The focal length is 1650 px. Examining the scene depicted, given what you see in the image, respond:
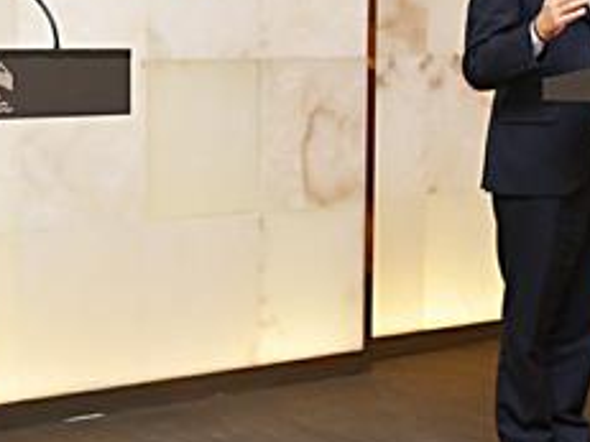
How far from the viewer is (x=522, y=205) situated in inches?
160

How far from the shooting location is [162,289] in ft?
17.1

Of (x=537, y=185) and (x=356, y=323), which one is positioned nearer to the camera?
(x=537, y=185)

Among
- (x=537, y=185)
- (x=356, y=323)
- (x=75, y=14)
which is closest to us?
(x=537, y=185)

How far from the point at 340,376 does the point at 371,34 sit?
46.3 inches

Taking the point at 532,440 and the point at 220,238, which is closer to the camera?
the point at 532,440

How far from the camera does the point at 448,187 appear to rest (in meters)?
6.16

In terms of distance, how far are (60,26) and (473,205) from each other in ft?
6.67

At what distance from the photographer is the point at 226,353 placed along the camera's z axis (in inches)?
212

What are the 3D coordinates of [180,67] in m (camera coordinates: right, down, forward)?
(-0.36, -0.48, 5.16)

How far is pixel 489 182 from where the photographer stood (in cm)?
410

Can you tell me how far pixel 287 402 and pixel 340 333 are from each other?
525 mm

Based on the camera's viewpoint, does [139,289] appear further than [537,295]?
Yes

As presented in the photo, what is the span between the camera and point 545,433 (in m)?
4.24

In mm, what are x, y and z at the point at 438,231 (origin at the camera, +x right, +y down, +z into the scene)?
(525, 36, 6134)

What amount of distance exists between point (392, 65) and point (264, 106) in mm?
700

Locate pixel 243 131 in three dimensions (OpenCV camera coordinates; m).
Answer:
(-0.17, -0.29, 5.36)

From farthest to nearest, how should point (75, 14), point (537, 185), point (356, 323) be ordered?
point (356, 323) > point (75, 14) > point (537, 185)

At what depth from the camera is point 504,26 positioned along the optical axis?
156 inches

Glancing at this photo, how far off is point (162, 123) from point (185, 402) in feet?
2.88

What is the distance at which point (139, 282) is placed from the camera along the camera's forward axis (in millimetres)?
5138

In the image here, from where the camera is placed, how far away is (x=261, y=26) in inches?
211

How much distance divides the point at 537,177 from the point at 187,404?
1637 millimetres
